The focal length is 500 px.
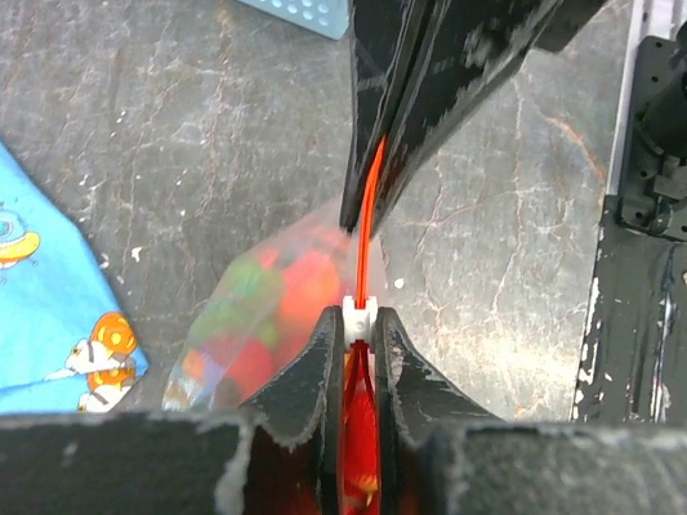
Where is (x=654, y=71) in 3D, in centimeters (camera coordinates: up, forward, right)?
(17.2, 44.5, 28.7)

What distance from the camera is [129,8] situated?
0.454 metres

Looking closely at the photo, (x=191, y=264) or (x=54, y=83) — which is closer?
(x=191, y=264)

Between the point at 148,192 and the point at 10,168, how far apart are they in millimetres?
99

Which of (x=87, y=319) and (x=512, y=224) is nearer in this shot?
(x=87, y=319)

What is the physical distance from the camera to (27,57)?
1.431 feet

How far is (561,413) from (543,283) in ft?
0.327

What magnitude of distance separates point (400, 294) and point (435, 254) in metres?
0.044

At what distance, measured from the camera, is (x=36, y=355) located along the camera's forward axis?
361mm

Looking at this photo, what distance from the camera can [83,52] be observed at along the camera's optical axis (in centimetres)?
43.9

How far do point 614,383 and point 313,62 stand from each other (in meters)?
0.363

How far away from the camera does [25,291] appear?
0.369 metres

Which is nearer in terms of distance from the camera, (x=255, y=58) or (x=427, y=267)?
(x=427, y=267)

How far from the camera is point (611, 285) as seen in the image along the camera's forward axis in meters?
0.394

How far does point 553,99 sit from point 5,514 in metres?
0.489

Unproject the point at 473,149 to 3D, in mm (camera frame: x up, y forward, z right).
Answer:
(92, 425, 112)

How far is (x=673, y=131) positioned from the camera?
0.389 metres

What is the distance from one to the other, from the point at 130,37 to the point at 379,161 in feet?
1.316

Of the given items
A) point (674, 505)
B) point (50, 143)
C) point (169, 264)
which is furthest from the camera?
point (50, 143)

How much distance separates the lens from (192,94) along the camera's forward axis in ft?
1.414

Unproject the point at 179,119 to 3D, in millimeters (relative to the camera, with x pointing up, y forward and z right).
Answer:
(116, 424, -136)

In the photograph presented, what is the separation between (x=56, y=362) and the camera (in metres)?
0.361

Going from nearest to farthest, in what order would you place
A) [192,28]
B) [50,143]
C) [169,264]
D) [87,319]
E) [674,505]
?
[674,505] → [87,319] → [169,264] → [50,143] → [192,28]
